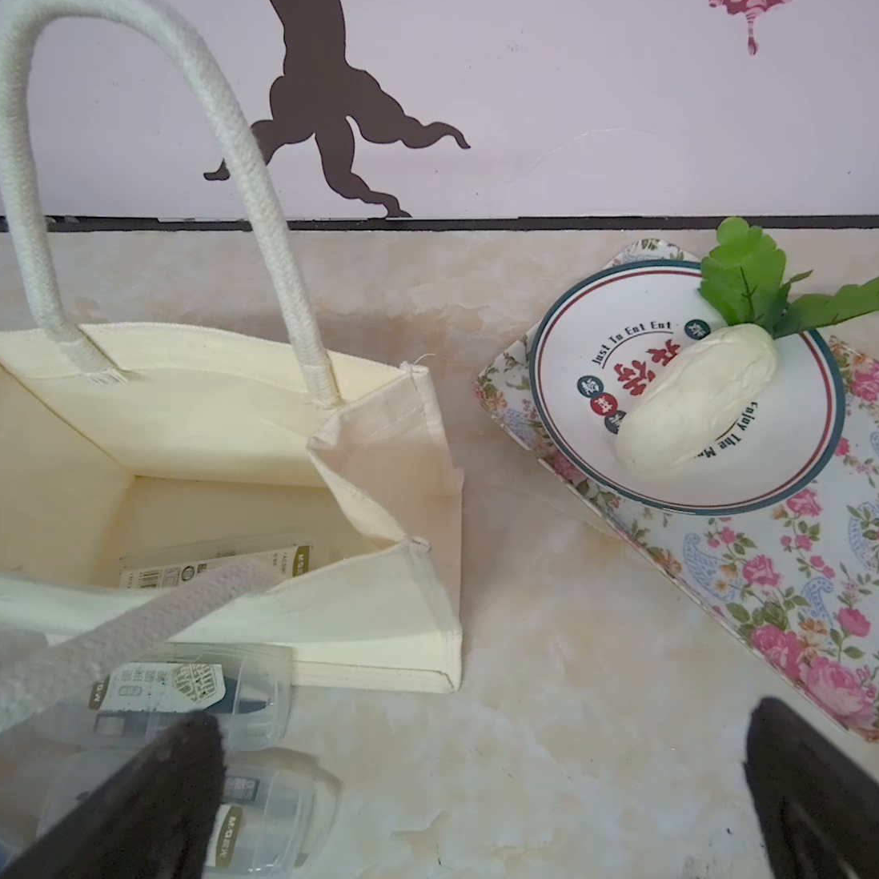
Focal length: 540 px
Query: With a tolerance of 2 inches, is the gripper pointed at the plate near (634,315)? Answer yes or no.
Result: No.
Query: Is the white radish on the gripper's right or left side?
Result: Right.
Query: would 4 inches of forward travel leave the gripper short of the floral tray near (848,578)
Answer yes or no.
Result: Yes.
